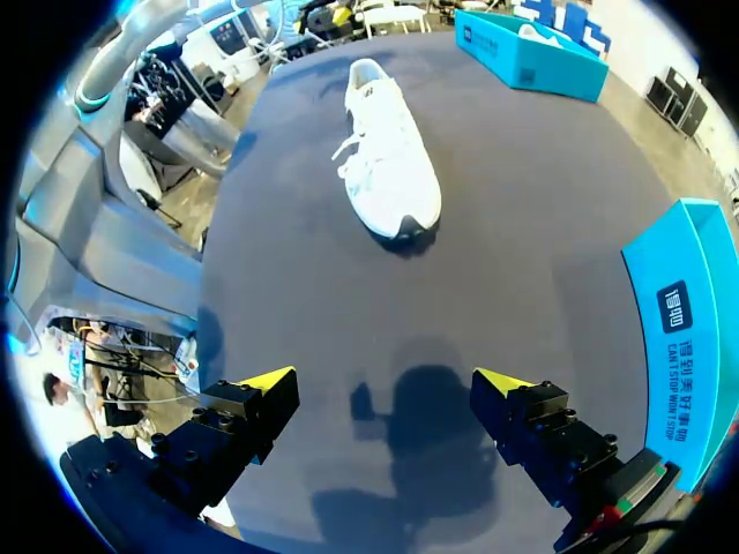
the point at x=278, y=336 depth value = 26.7 cm
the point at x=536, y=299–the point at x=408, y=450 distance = 21.2 cm
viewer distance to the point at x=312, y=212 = 31.2 cm
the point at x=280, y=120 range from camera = 41.8 cm
